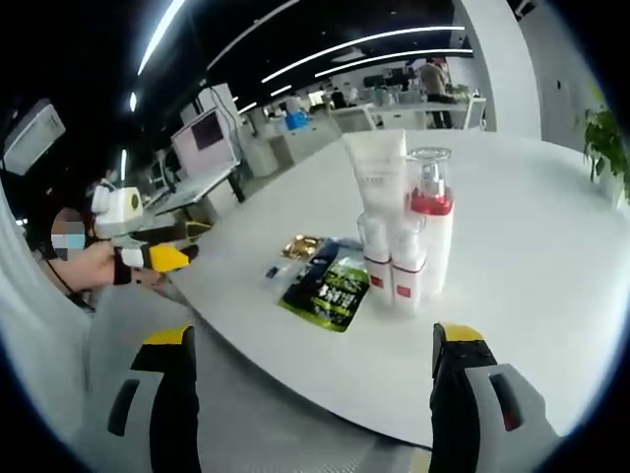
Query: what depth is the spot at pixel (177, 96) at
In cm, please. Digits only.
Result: 47.6
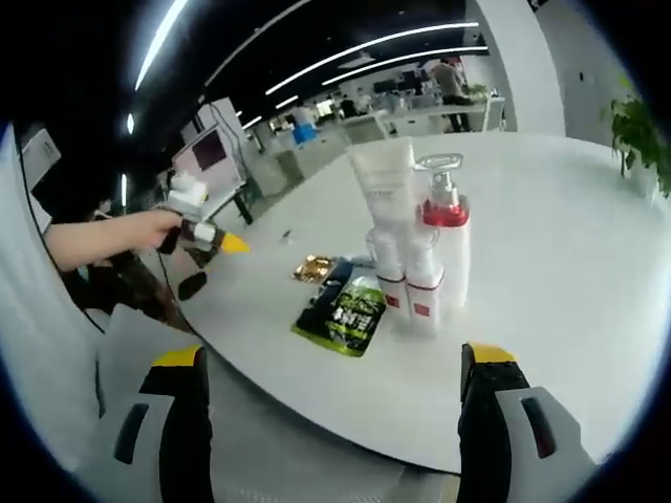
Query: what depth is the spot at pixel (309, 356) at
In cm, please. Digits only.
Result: 24.5
